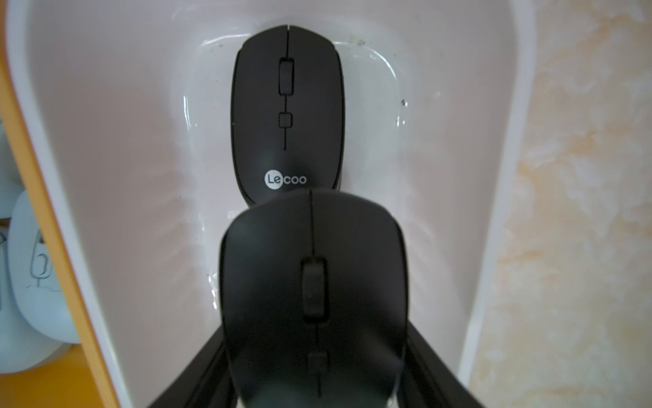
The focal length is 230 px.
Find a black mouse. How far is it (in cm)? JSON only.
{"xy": [288, 82], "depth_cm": 10.7}
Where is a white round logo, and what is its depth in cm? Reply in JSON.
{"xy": [275, 179], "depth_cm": 11.4}
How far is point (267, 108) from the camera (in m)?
0.109
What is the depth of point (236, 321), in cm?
6.0
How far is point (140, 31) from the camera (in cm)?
10.2
